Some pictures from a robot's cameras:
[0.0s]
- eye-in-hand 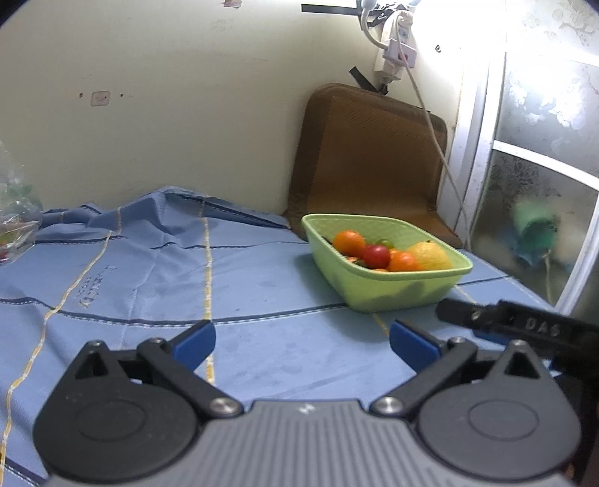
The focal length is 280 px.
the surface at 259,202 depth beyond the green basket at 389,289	24.6 centimeters
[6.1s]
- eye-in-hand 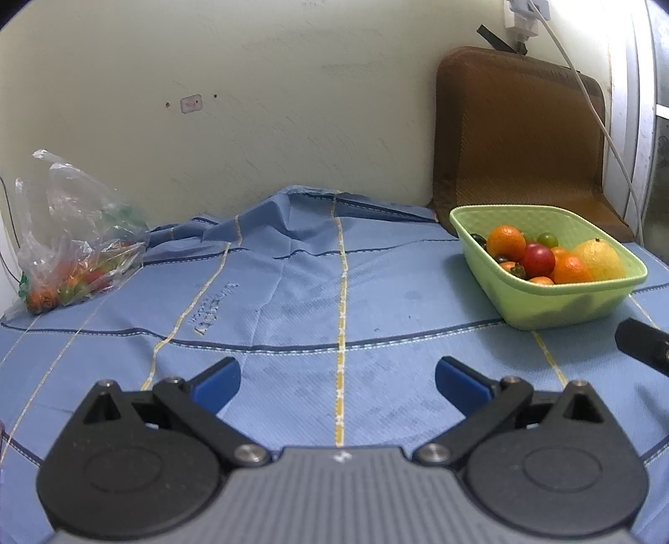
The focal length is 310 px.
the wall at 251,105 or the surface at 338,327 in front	the surface at 338,327
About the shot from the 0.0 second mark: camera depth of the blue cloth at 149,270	27.4 centimeters
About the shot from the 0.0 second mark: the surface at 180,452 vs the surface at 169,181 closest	the surface at 180,452
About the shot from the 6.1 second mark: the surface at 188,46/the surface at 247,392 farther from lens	the surface at 188,46
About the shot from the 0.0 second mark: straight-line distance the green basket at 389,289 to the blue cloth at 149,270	25.0 centimeters
